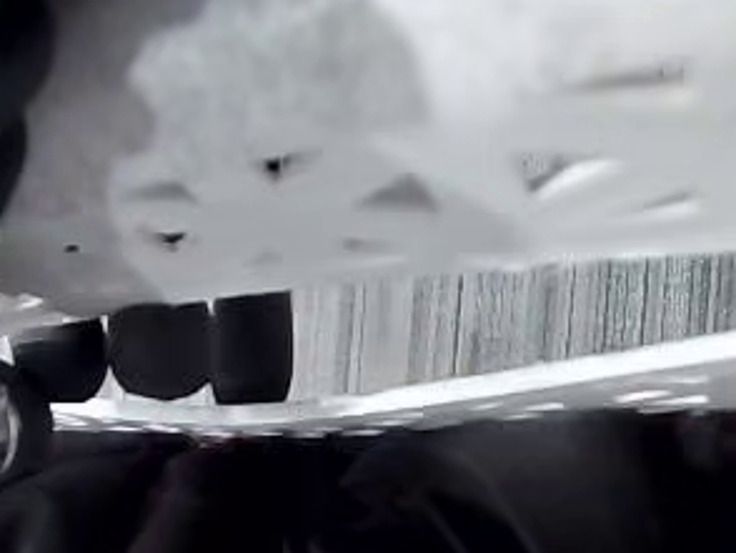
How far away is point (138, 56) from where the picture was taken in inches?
2.28

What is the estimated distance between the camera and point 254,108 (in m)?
0.063

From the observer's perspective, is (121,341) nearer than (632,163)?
No

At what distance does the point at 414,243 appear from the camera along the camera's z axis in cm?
8.8

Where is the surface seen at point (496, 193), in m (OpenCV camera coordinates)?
(0.012, -0.008, 0.078)

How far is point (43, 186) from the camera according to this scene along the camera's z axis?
0.244 feet

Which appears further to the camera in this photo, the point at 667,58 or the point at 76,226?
the point at 76,226

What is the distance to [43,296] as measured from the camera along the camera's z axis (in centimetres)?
10.4

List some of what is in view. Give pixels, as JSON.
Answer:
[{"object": "handle", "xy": [619, 371]}]

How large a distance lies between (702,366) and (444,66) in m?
0.106

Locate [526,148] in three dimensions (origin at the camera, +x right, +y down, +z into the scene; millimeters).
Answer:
(13, -11, 70)

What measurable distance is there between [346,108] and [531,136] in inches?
0.63

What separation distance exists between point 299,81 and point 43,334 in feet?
0.292

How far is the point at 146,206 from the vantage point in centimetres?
7.9

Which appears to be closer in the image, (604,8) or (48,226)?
(604,8)

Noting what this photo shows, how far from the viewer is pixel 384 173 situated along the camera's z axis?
0.240ft

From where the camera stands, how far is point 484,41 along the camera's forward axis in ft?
0.188

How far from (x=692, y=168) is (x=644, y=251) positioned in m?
0.019
